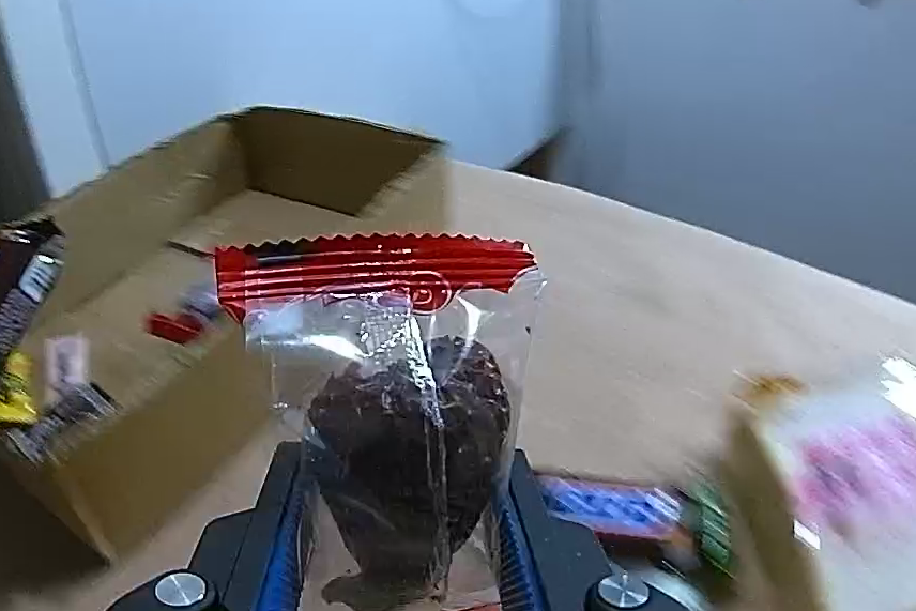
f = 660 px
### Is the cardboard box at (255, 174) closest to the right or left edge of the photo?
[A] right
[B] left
B

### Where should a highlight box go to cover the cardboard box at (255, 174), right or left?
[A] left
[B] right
A

